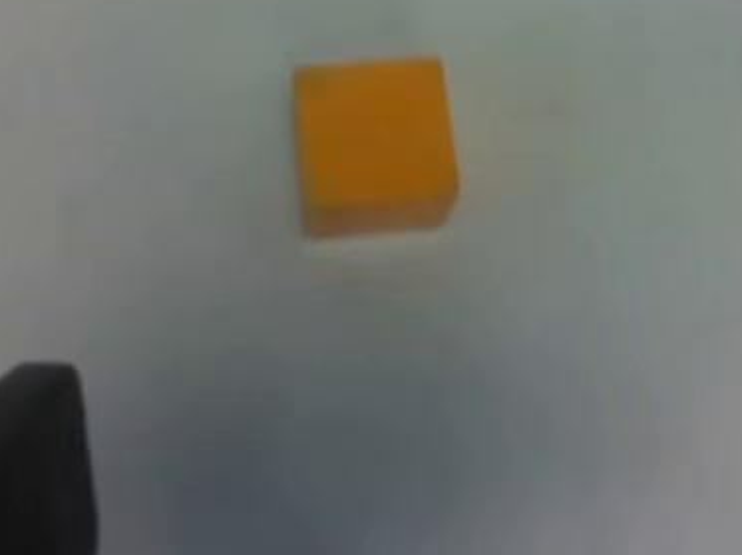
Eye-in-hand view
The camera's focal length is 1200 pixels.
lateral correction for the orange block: left
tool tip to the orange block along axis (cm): 18.1
